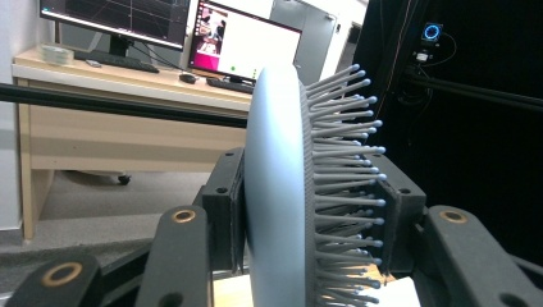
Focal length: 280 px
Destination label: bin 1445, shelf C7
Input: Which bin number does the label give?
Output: Bin 1445
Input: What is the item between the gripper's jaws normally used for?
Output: Brushing hair
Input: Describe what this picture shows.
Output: A black gripper holds a light blue hairbrush upright, with a desk and two computer monitors in the background.
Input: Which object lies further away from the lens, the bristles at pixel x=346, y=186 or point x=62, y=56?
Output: point x=62, y=56
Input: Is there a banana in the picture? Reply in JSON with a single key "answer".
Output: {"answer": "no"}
